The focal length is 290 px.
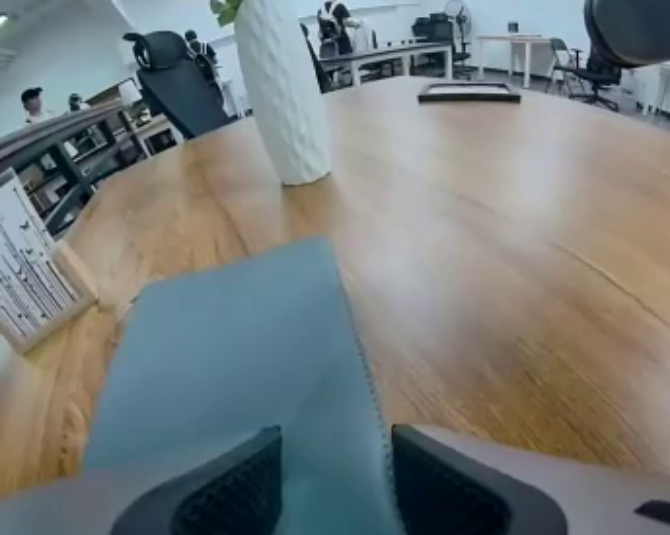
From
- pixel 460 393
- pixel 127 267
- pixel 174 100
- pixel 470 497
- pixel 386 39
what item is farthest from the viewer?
pixel 386 39

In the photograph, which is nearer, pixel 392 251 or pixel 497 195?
pixel 392 251

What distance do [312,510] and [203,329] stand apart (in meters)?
0.110

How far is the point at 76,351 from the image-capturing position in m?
0.189

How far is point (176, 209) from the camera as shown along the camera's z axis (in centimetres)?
36.0

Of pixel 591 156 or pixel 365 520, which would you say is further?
pixel 591 156

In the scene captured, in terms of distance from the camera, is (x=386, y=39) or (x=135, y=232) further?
(x=386, y=39)

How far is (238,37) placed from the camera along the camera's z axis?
0.767ft

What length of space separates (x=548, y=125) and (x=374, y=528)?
0.521 m

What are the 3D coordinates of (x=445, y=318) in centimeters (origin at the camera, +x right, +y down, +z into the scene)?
(6.0, 2.7, 15.4)

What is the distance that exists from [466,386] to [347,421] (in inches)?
2.22

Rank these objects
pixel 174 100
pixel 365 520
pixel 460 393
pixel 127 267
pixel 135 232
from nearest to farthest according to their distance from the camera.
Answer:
pixel 365 520
pixel 460 393
pixel 127 267
pixel 135 232
pixel 174 100

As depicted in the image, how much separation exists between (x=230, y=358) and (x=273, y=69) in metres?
0.251

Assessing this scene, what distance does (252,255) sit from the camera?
23.5cm

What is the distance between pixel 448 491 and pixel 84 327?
11.46 inches

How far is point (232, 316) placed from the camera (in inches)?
6.40

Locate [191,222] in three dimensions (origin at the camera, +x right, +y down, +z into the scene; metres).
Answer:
(-0.161, -0.052, 0.314)

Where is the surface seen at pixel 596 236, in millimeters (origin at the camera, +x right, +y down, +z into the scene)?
(193, -26, 177)

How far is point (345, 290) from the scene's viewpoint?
0.183m

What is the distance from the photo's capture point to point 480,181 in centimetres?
26.1

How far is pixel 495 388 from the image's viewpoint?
0.118 meters

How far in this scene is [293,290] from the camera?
0.566ft

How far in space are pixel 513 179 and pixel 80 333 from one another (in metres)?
0.420
